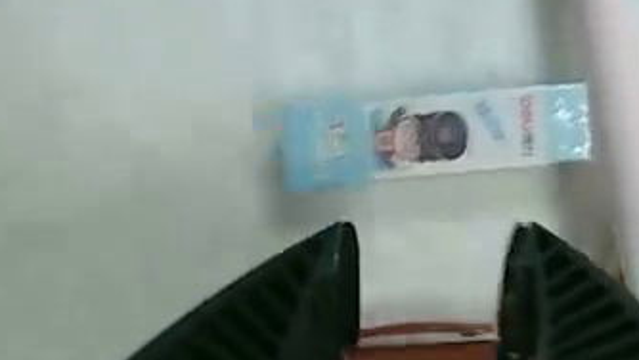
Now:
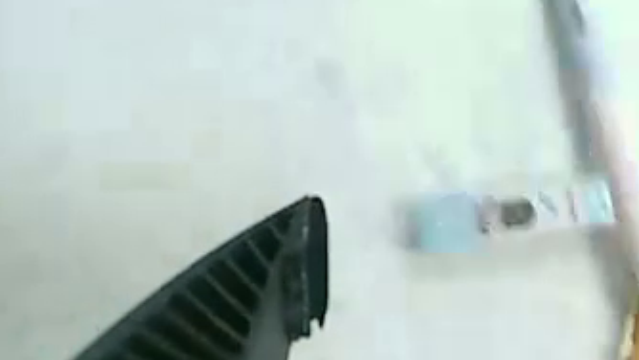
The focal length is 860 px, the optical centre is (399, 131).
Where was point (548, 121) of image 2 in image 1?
out of view
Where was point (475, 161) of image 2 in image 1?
[384, 44]
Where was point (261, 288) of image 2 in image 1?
on the gripper
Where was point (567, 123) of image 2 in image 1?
out of view
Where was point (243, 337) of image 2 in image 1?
on the gripper
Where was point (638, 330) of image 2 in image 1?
hidden
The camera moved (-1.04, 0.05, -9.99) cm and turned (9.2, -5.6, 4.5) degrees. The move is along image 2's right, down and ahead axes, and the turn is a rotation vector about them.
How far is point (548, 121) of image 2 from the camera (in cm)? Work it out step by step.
Match in image 1: out of view, so can't triangulate
Estimated depth ≈ 28.4 cm
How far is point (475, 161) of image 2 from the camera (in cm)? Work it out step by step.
Match in image 1: (384, 44)
Lens distortion: small
Corrected for the turn = (384, 44) rotated by (-9.2, 5.6, -4.5) degrees = (467, 180)
Parallax in y = 180 - 161 = 19 px
Pixels from centre = 180 - 131 = 49 px
Depth = (focal length * move down - pixels from centre * move ahead) / parallax = (860 * 0.05 - 49 * (-9.99)) / 19 = (43 - (-489.51)) / 19 = 532.51 / 19 = 28.0 cm
